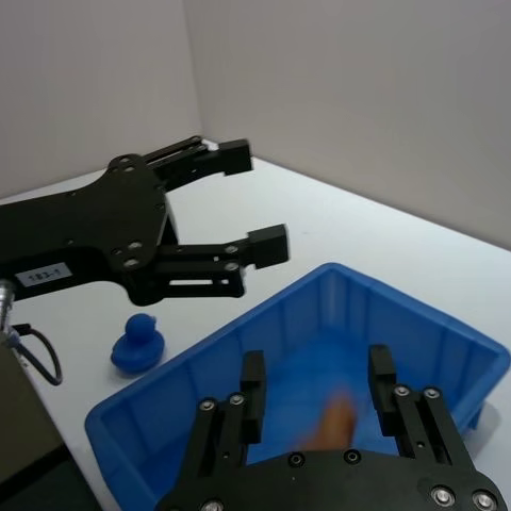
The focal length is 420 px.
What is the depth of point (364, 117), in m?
0.604
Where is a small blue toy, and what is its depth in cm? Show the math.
Position in the image: (138, 343)
Edges: (124, 375), (155, 320)
Span in the image = √((155 − 124)² + (375 − 320)²) = 63 px
Physical span ≈ 5.5 cm
Depth = focal length × physical span ÷ span in the image = 420 × 5.5 ÷ 63 = 36.7 cm
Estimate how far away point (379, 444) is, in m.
0.318
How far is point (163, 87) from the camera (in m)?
0.826
